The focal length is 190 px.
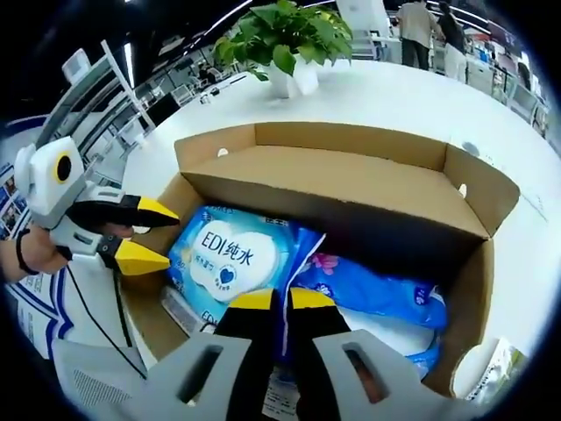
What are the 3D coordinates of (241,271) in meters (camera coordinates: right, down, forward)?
(-0.033, 0.053, 0.146)

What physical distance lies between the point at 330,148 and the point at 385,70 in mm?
583

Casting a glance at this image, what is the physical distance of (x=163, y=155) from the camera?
1.791ft

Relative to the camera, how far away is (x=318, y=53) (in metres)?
0.315

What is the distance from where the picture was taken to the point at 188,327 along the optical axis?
13.8cm

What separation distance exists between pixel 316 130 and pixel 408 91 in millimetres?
364

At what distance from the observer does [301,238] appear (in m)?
0.141

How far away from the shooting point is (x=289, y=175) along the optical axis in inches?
5.76

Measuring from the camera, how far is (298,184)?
5.01 inches

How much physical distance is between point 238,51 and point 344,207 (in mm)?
453

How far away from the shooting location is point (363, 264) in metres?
0.142

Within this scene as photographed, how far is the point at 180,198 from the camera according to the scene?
0.196 metres

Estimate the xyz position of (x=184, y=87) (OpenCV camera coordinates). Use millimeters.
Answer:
(-2560, -3192, 3643)

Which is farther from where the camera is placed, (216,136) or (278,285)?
(216,136)

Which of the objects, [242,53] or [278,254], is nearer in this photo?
[278,254]

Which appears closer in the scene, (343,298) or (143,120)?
(343,298)

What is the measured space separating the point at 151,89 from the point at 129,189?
5.690m
